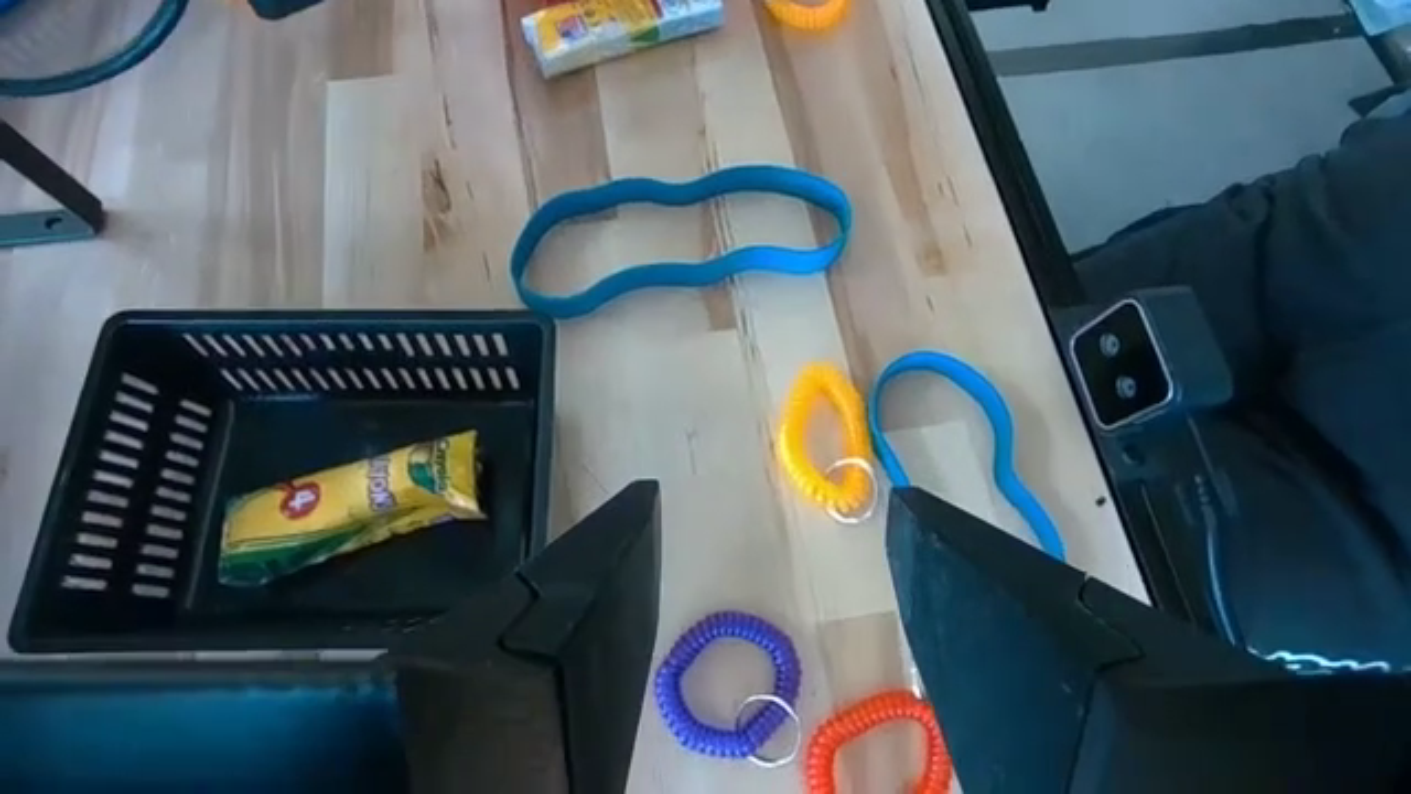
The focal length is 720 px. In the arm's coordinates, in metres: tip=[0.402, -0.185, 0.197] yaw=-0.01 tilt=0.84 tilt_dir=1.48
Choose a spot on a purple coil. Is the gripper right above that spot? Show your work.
Purple coil: at (717, 742)
Going straight down, the gripper lands at: (701, 677)
Offset right in the image ≈ 0.005 m
Offset up in the image ≈ -0.022 m
Image right, in the arm's axes = (cos(yaw), sin(yaw)) = (cos(-0.01), sin(-0.01)) = (1.000, -0.010)
Image up, in the arm's axes = (-sin(yaw), cos(yaw)) = (0.010, 1.000)
Move = offset right × image right + offset up × image up = 0.005 × (1.000, -0.010) + (-0.022) × (0.010, 1.000) = (0.005, -0.022) m
Target = tip + move = (0.402, -0.185) + (0.005, -0.022) = (0.407, -0.207) m
Distance to move = √(0.005² + (-0.022)²) = 0.023 m
Lined up (within 0.02 m)? 0.023 ≥ 0.02, so no
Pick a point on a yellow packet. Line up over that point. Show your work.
Yellow packet: at (340, 508)
Going straight down, the gripper lands at: (701, 677)
Offset right in the image ≈ -0.129 m
Offset up in the image ≈ 0.050 m
Image right, in the arm's axes = (cos(yaw), sin(yaw)) = (cos(-0.01), sin(-0.01)) = (1.000, -0.010)
Image up, in the arm's axes = (-sin(yaw), cos(yaw)) = (0.010, 1.000)
Move = offset right × image right + offset up × image up = -0.129 × (1.000, -0.010) + 0.050 × (0.010, 1.000) = (-0.129, 0.051) m
Target = tip + move = (0.402, -0.185) + (-0.129, 0.051) = (0.273, -0.134) m
Distance to move = √((-0.129)² + 0.051²) = 0.139 m
Already lined up (within 0.02 m)? 0.139 ≥ 0.02, so no
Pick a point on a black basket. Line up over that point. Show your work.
Black basket: at (237, 400)
Going straight down, the gripper lands at: (701, 677)
Offset right in the image ≈ -0.189 m
Offset up in the image ≈ 0.102 m
Image right, in the arm's axes = (cos(yaw), sin(yaw)) = (cos(-0.01), sin(-0.01)) = (1.000, -0.010)
Image up, in the arm's axes = (-sin(yaw), cos(yaw)) = (0.010, 1.000)
Move = offset right × image right + offset up × image up = -0.189 × (1.000, -0.010) + 0.102 × (0.010, 1.000) = (-0.188, 0.104) m
Target = tip + move = (0.402, -0.185) + (-0.188, 0.104) = (0.214, -0.081) m
Distance to move = √((-0.188)² + 0.104²) = 0.215 m
Already lined up (within 0.02 m)? 0.215 ≥ 0.02, so no
